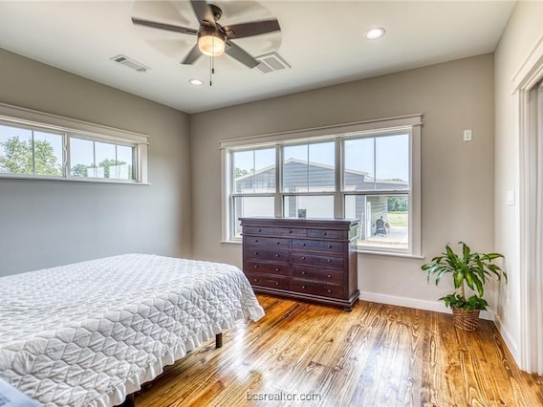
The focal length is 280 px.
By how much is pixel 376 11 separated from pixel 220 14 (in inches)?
47.5

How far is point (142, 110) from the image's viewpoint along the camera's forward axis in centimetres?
407

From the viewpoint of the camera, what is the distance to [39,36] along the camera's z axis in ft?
8.44

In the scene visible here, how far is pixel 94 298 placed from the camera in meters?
1.75

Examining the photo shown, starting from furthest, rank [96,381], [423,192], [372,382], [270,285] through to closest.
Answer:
1. [270,285]
2. [423,192]
3. [372,382]
4. [96,381]

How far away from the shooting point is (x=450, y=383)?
6.01 feet

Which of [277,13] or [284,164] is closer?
[277,13]

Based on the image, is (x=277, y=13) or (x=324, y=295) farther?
(x=324, y=295)

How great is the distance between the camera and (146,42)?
8.42 feet

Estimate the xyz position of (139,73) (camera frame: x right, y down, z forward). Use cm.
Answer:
(-153, -151, 331)

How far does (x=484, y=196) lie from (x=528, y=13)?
1.61 m

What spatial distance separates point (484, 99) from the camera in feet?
9.07

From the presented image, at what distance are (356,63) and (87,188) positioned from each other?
342 cm

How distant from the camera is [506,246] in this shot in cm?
233

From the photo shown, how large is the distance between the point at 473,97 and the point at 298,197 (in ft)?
7.55

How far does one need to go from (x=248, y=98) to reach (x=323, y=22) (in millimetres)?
1961

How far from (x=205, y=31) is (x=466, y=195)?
2.89m

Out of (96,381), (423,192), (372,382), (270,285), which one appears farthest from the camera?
(270,285)

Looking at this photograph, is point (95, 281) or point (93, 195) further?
point (93, 195)

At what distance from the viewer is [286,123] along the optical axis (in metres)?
3.94

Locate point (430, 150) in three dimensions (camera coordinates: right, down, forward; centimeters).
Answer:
(177, -59, 303)

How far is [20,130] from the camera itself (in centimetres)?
297

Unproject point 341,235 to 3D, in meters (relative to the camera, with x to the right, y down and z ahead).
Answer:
(0.80, 0.36, 3.11)
